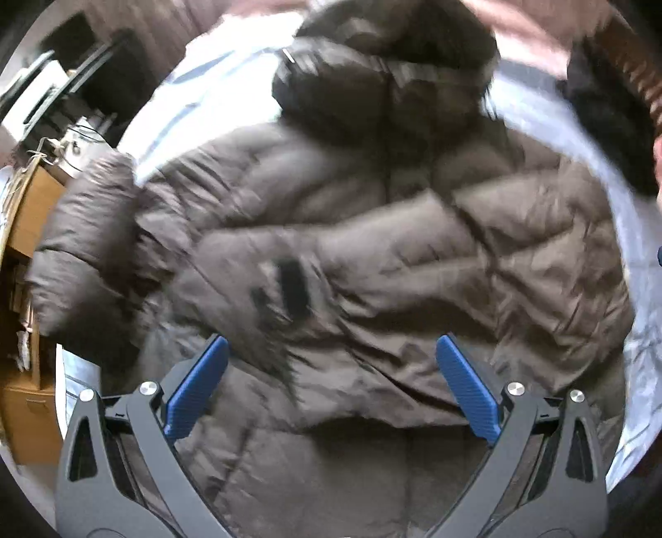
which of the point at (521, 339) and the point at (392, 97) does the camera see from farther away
The point at (392, 97).
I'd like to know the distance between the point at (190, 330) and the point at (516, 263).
30.5 centimeters.
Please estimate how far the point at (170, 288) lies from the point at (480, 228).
29.8 centimeters.
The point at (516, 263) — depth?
18.3 centimeters.
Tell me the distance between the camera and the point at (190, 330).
20.9 centimeters.
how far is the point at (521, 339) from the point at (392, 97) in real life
26.4 centimeters.
